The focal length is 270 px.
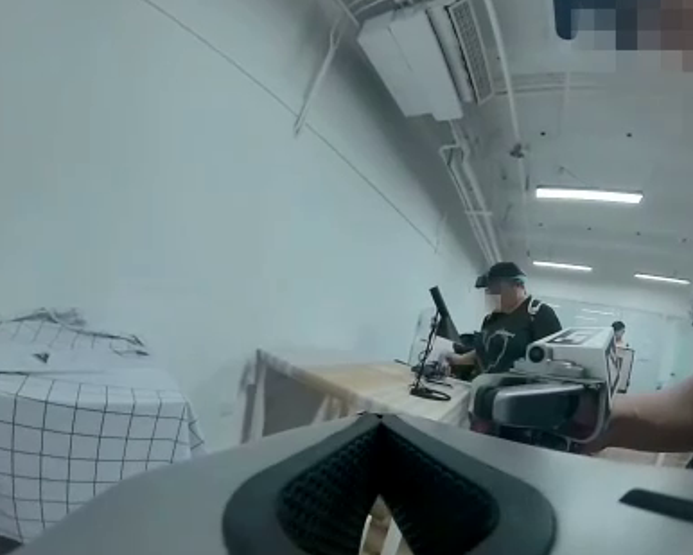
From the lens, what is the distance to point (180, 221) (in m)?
1.17

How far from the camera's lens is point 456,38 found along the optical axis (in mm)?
1394

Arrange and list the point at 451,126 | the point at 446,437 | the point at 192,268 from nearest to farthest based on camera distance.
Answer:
the point at 446,437, the point at 192,268, the point at 451,126

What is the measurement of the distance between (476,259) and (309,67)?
16.372ft

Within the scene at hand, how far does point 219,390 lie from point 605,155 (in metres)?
4.64

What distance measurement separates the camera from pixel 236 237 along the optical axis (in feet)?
4.64

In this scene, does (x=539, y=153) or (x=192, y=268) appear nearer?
(x=192, y=268)

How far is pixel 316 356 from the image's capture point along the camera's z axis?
164.8 centimetres

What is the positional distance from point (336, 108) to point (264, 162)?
80.5 cm

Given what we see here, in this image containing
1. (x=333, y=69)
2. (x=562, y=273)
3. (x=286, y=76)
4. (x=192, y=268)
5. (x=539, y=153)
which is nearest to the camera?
(x=192, y=268)

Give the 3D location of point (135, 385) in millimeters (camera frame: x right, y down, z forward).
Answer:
(-605, 299, 650)

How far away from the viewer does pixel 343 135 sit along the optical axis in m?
1.95

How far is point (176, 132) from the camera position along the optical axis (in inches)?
42.82

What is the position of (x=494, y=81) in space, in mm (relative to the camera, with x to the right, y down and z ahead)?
(1440, -2002, 2145)

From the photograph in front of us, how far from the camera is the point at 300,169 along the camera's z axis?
1.69 metres

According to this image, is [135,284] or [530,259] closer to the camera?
[135,284]

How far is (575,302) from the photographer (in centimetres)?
482.3

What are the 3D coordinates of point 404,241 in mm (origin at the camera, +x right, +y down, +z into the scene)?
(632, -395, 2891)

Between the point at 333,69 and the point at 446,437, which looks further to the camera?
the point at 333,69

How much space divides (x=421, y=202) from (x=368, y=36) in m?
1.91

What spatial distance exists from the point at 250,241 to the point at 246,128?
62.4cm

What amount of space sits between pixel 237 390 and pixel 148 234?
969mm

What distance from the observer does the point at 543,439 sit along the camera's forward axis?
0.625ft
